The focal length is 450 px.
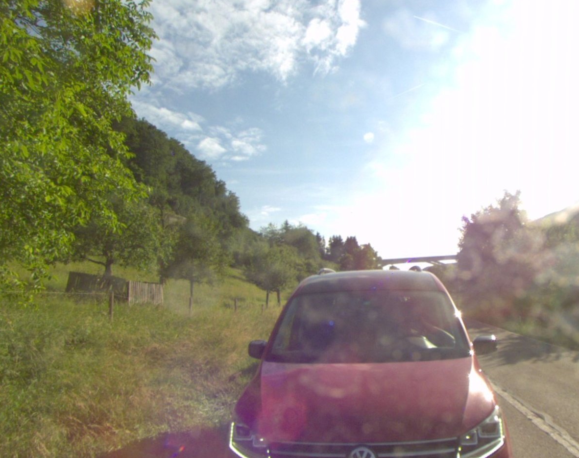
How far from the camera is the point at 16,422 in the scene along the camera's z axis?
16.1 ft

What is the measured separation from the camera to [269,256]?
109ft

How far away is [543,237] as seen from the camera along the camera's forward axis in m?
26.0

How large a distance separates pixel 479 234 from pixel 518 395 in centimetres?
2552

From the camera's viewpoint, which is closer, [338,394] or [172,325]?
[338,394]

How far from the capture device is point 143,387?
6180 millimetres

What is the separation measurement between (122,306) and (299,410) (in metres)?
11.7

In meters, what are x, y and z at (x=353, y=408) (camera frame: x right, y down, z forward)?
(0.39, 1.06, 2.50)

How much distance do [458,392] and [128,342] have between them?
7649 mm

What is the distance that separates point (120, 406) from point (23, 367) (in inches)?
86.8

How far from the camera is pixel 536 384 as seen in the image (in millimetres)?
6819

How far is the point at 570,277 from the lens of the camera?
15.4 m

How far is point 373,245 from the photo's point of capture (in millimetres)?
66623

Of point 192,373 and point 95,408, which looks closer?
point 95,408

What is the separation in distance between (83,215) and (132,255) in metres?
8.38

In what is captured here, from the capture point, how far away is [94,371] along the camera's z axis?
24.9 feet

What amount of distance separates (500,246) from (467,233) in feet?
8.60

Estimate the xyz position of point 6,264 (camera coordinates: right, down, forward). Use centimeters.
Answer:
(-452, 66, 819)

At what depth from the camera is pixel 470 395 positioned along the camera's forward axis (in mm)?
2545

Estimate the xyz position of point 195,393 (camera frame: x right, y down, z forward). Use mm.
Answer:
(-1517, 2749, 7458)

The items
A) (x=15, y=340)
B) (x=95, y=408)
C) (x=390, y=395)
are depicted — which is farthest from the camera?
(x=15, y=340)

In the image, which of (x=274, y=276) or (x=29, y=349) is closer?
(x=29, y=349)

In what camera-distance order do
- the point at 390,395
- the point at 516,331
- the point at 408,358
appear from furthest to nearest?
the point at 516,331 > the point at 408,358 > the point at 390,395
